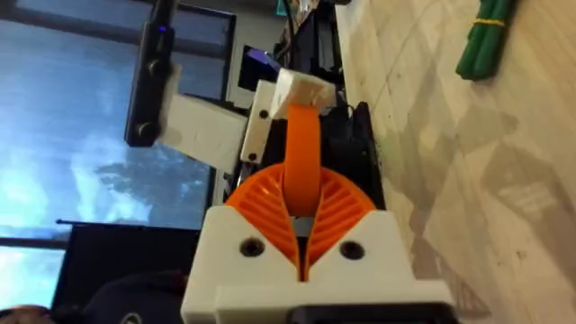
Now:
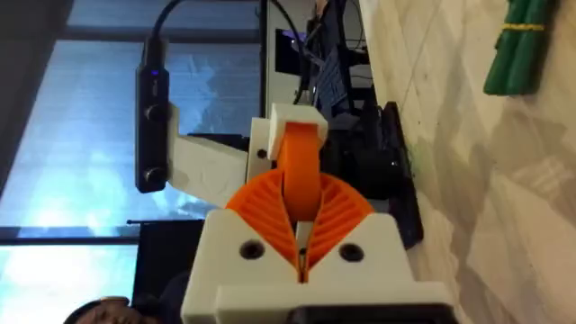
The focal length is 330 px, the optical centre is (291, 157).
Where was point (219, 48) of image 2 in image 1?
[182, 56]
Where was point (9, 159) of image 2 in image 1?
out of view
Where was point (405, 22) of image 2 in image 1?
[382, 33]
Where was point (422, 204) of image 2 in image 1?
[386, 188]
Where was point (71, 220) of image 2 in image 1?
out of view
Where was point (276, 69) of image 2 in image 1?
[239, 85]
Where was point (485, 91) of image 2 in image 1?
[457, 72]
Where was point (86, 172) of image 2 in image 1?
[13, 165]
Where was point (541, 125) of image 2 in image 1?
[498, 101]
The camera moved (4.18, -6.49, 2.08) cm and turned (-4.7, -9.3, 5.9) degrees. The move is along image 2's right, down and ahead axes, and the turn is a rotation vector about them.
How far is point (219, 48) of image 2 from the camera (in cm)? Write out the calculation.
Same point in image 1: (182, 56)
Lens distortion: small
With the camera's turn undone = (182, 56) rotated by (4.7, 9.3, -5.9) degrees = (226, 40)
Parallax in y = 40 - 48 = -8 px, too small to triangulate
Depth by eye ~ 220.6 cm
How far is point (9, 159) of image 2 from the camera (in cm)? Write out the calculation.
Same point in image 1: out of view, so can't triangulate
Depth by eye ~ 196.7 cm
